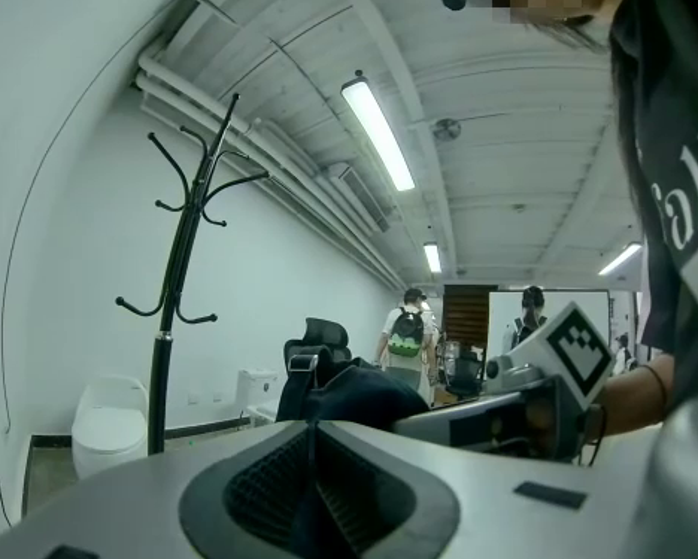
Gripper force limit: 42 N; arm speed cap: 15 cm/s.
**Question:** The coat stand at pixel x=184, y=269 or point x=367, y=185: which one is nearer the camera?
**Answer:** coat stand at pixel x=184, y=269

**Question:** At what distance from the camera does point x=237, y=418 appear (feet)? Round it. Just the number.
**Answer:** 6

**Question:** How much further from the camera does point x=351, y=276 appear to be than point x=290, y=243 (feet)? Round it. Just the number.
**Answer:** 4

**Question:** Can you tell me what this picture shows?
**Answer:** A wide-angle view of a white room with exposed ceiling pipes, a black coat stand, white toilets, a dark bag near the camera and several people, some wearing backpacks.

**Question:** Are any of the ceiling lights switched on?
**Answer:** Yes, the ceiling lights are on.

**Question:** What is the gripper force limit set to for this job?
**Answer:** 42 N

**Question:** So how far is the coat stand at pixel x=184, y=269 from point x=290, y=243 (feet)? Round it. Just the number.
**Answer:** 7

